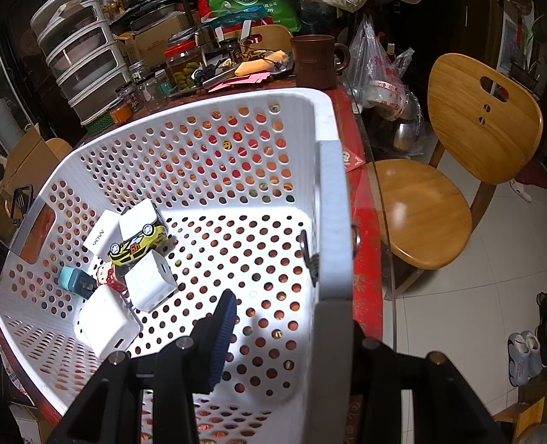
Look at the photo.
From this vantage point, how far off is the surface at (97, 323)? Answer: It's 15.3 centimetres away.
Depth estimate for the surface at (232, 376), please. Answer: The camera is 14.5 centimetres from the surface at (232, 376).
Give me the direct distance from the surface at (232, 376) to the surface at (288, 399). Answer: Somewhere around 4.5 centimetres.
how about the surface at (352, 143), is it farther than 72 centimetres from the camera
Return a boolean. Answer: false
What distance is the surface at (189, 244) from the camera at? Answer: Roughly 22.4 centimetres.
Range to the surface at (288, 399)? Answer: Estimated at 13.0 centimetres.
